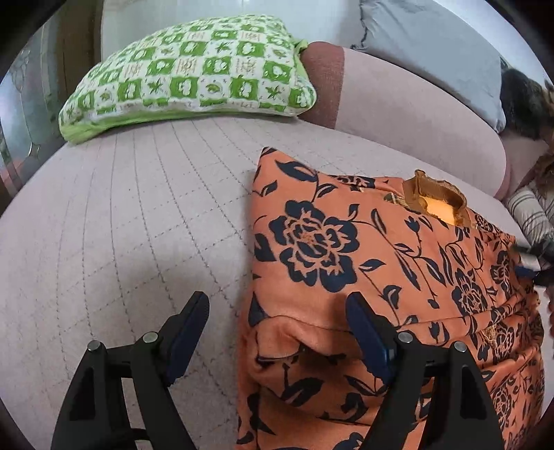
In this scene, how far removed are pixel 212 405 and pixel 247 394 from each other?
0.021m

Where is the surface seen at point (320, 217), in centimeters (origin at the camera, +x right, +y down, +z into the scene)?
(3.3, -1.4, 15.4)

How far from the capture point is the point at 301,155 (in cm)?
26.7

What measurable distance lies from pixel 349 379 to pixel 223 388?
0.068 metres

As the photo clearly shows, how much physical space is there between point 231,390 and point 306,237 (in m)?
0.107

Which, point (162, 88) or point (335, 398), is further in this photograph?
point (162, 88)

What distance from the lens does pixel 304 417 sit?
82 mm

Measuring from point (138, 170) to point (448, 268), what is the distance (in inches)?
13.77

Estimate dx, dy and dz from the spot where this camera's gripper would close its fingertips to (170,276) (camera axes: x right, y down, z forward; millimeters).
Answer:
(-71, -7, 1)

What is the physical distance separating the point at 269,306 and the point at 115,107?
362 millimetres

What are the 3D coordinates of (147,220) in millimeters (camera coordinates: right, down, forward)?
(-110, -14, 160)

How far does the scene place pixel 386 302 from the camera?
0.120 m

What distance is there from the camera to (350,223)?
0.512 ft

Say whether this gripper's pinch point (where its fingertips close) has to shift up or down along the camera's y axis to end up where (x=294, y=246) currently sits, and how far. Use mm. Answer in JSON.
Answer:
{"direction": "up", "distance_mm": 28}

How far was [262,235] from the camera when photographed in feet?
0.457

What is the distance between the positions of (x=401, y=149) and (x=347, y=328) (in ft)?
1.523

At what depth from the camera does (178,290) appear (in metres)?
0.126

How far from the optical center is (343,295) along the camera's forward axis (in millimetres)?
119

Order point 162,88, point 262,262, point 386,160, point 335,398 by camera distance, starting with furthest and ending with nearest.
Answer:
point 386,160 → point 162,88 → point 262,262 → point 335,398

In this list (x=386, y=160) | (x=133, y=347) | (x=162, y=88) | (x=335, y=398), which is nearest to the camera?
(x=133, y=347)

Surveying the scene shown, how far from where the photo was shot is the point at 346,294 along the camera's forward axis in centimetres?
11.9

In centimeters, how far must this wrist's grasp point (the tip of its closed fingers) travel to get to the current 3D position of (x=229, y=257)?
4.3

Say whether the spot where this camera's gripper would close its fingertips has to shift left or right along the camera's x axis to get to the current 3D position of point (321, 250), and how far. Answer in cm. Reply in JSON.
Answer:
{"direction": "right", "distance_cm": 3.1}

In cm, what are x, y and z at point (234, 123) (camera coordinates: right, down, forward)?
(-6.6, -18.6, 31.0)

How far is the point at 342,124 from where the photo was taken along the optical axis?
0.395m

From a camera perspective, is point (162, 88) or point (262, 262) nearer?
point (262, 262)
